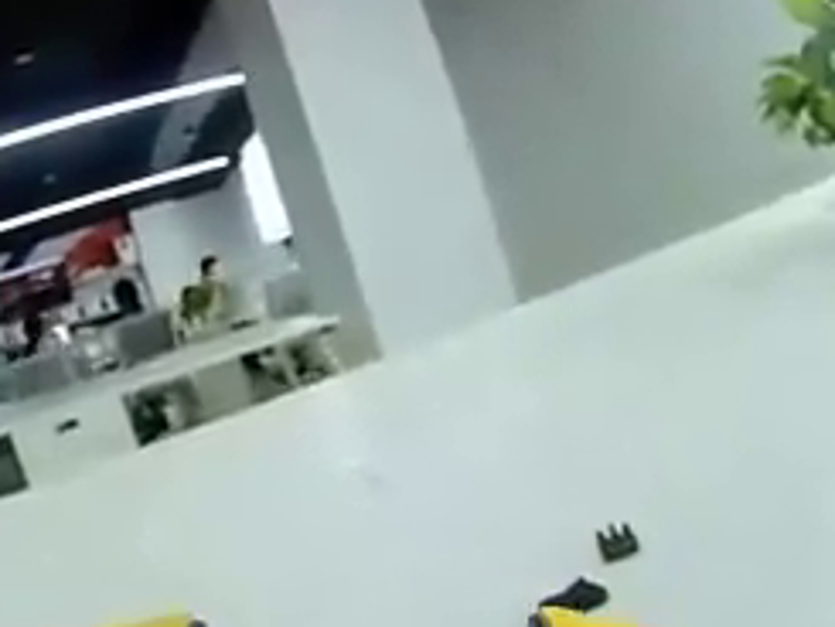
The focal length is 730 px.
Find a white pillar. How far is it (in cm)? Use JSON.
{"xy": [352, 97], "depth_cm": 314.3}
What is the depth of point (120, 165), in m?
5.074
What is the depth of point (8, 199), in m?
4.762
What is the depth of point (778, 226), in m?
1.102
